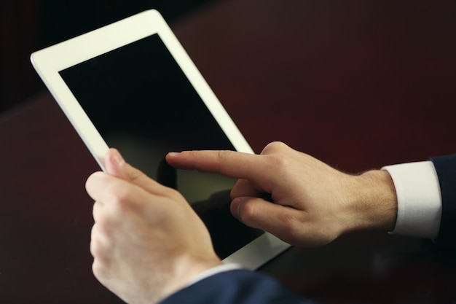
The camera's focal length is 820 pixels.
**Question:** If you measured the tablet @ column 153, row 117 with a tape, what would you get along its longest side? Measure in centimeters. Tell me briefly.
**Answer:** Estimated 24.1 centimetres.

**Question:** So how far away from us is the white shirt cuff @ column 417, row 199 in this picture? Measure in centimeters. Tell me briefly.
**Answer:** It's roughly 69.4 centimetres from the lens.

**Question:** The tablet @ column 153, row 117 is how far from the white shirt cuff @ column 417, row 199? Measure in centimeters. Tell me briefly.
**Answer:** The distance is about 23.3 centimetres.

